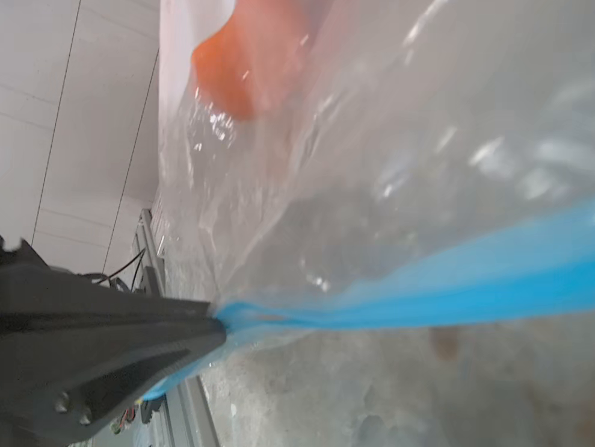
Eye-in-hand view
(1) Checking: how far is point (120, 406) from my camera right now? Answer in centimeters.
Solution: about 16.8 cm
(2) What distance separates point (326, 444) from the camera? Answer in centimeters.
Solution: about 16.1 cm
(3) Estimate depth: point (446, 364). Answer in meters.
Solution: about 0.125 m
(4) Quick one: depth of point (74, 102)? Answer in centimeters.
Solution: about 60.5 cm
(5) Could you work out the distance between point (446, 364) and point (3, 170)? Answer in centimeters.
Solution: about 70.2 cm
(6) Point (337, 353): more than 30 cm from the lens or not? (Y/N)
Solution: N
